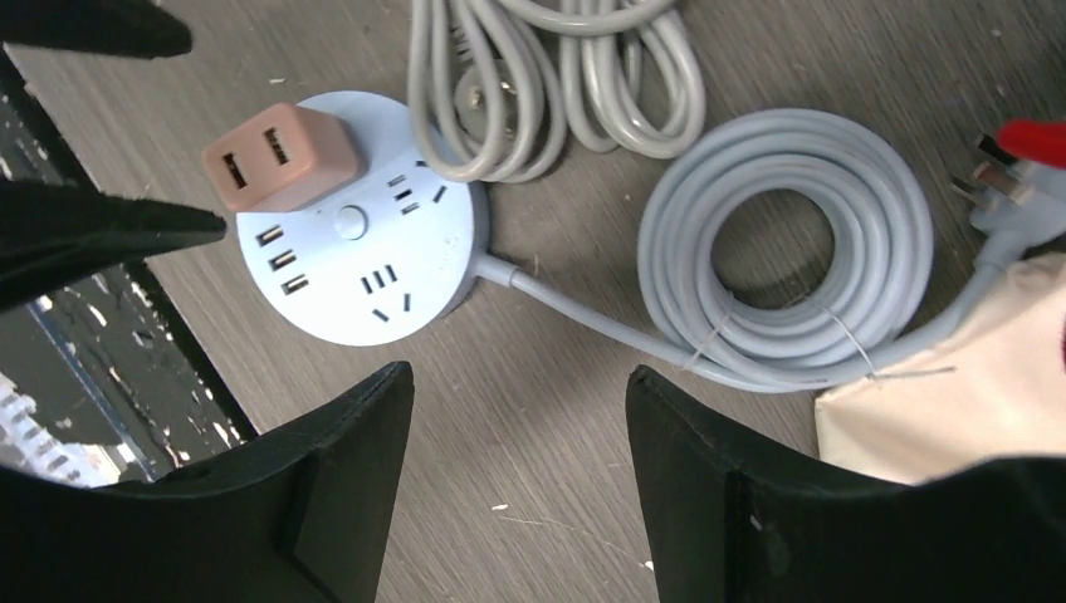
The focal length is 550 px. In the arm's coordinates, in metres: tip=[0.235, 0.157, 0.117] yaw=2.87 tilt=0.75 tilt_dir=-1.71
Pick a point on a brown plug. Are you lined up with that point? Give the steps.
Brown plug: pixel (283, 160)
Going straight down, the gripper lands at: (546, 316)
Gap right in the image ≈ -0.085 m
Gap up in the image ≈ 0.063 m
Image right, in the arm's axes = (cos(yaw), sin(yaw)) = (cos(2.87), sin(2.87)) = (-0.963, 0.268)
Image up, in the arm's axes = (-sin(yaw), cos(yaw)) = (-0.268, -0.963)
Move = gap right × image right + gap up × image up = -0.085 × (-0.963, 0.268) + 0.063 × (-0.268, -0.963) = (0.065, -0.083) m
Goal = tip + move = (0.235, 0.157) + (0.065, -0.083) = (0.300, 0.074) m
Distance to move = √(0.065² + (-0.083)²) = 0.105 m
Lined up (within 0.02 m)? 0.105 ≥ 0.02, so no
